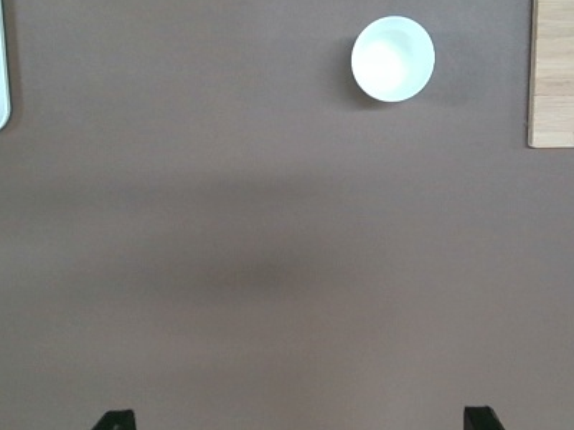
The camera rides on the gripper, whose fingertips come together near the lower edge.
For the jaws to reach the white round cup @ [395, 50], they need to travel 7.2 centimetres right, 17.4 centimetres up and 39.9 centimetres forward.
